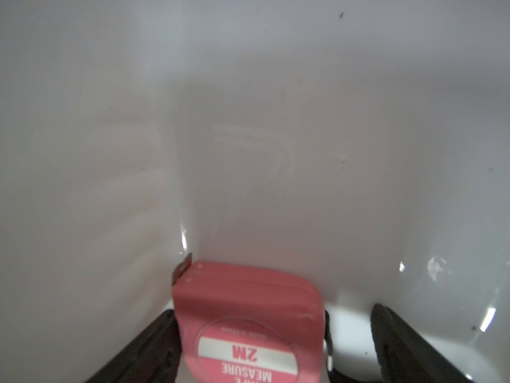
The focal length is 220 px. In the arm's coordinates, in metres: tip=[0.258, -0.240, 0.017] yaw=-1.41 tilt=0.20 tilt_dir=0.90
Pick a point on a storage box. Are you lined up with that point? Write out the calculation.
Storage box: at (273, 91)
Going straight down, the gripper lands at: (278, 319)
Offset right in the image ≈ -0.003 m
Offset up in the image ≈ 0.084 m
Image right, in the arm's axes = (cos(yaw), sin(yaw)) = (cos(-1.41), sin(-1.41)) = (0.160, -0.987)
Image up, in the arm's axes = (-sin(yaw), cos(yaw)) = (0.987, 0.160)
Move = offset right * image right + offset up * image up = -0.003 * (0.160, -0.987) + 0.084 * (0.987, 0.160) = (0.082, 0.016) m
Target = tip + move = (0.258, -0.240) + (0.082, 0.016) = (0.340, -0.224) m
Distance to move = sqrt(0.082^2 + 0.016^2) = 0.084 m
Lined up (within 0.02 m)? 0.084 >= 0.02, so no
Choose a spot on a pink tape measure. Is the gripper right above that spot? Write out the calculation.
Pink tape measure: at (249, 306)
Going straight down, the gripper lands at: (278, 319)
Offset right in the image ≈ -0.008 m
Offset up in the image ≈ 0.018 m
Image right, in the arm's axes = (cos(yaw), sin(yaw)) = (cos(-1.41), sin(-1.41)) = (0.160, -0.987)
Image up, in the arm's axes = (-sin(yaw), cos(yaw)) = (0.987, 0.160)
Move = offset right * image right + offset up * image up = -0.008 * (0.160, -0.987) + 0.018 * (0.987, 0.160) = (0.016, 0.011) m
Target = tip + move = (0.258, -0.240) + (0.016, 0.011) = (0.274, -0.229) m
Distance to move = sqrt(0.016^2 + 0.011^2) = 0.019 m
Lined up (within 0.02 m)? 0.019 < 0.02, so yes
